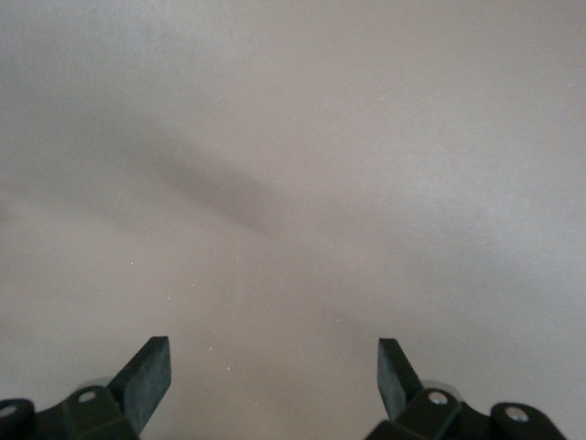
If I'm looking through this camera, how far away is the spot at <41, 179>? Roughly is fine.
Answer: 27 cm
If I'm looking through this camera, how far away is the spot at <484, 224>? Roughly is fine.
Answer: 29 cm
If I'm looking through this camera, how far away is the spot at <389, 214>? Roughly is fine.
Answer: 28 cm
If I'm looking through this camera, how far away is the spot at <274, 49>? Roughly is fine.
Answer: 25 cm
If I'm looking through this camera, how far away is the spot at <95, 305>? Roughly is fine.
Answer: 30 cm
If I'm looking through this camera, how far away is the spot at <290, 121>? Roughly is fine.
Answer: 26 cm
